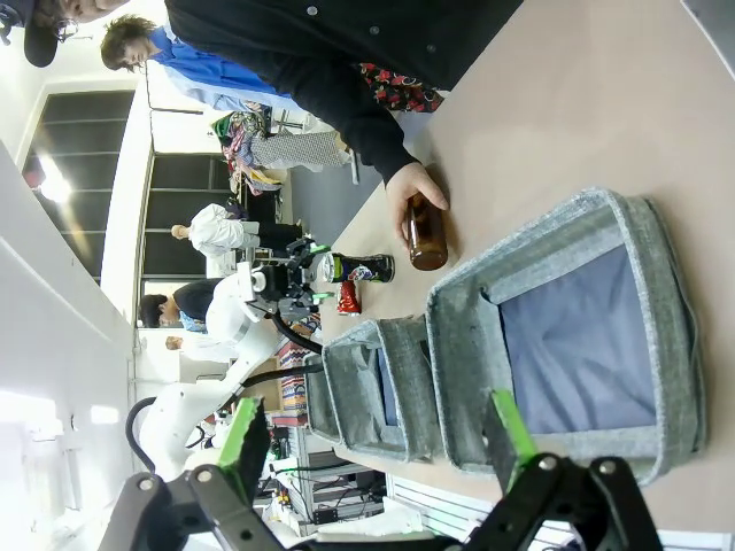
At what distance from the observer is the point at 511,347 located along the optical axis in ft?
1.530

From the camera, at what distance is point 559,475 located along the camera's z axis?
0.293 feet

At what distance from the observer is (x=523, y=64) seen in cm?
43.0

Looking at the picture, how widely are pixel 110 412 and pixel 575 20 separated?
5.314m

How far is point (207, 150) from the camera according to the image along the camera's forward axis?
627.5 centimetres

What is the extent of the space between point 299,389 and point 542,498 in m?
2.316

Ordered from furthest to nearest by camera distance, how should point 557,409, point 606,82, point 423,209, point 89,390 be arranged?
point 89,390, point 423,209, point 557,409, point 606,82

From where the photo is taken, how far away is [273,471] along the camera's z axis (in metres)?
2.285

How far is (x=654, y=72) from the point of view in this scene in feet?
0.880

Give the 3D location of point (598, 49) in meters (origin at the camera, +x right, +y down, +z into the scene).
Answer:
(0.232, -0.235, 0.322)

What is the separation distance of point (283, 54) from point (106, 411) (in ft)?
15.623

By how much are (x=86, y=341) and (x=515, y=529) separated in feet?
15.079

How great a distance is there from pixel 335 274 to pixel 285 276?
12.6 centimetres

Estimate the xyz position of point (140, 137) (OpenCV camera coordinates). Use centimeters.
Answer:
(-383.1, -246.6, 592.2)

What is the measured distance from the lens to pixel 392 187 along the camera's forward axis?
634 millimetres

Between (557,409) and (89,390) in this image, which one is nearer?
(557,409)

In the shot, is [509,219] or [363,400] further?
[363,400]

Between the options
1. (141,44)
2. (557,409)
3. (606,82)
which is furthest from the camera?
(141,44)

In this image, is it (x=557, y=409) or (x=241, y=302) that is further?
(x=241, y=302)

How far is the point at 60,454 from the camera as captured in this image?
2.488m

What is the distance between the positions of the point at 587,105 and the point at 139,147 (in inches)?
282.31

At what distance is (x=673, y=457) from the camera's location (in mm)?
212

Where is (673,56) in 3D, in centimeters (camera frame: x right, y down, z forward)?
(26.3, -19.5, 24.5)
